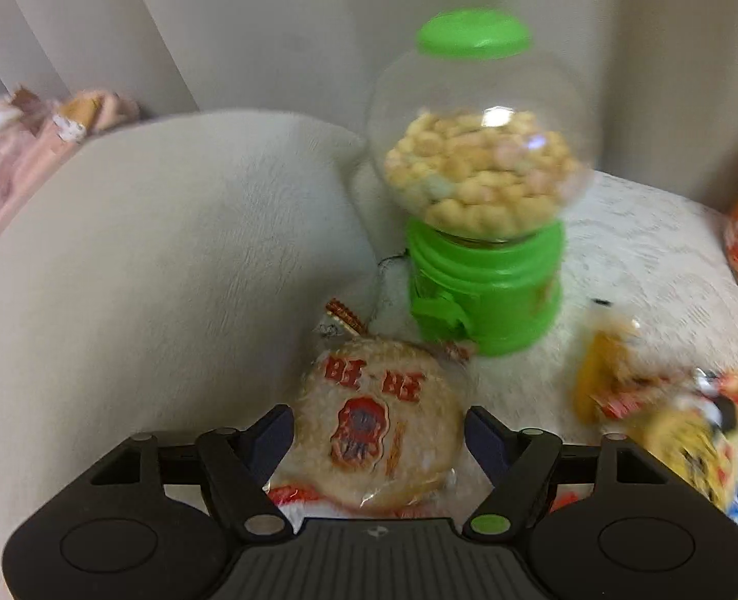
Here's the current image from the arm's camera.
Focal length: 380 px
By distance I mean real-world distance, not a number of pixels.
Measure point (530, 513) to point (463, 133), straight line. 11.3 centimeters
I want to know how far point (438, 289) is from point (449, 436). 6.5 centimeters
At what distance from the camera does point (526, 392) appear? 17.8 centimeters
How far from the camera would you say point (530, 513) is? 5.8 centimeters
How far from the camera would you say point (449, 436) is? 15.5 centimeters
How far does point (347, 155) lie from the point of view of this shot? 17.6 centimeters
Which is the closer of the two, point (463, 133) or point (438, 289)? Point (463, 133)
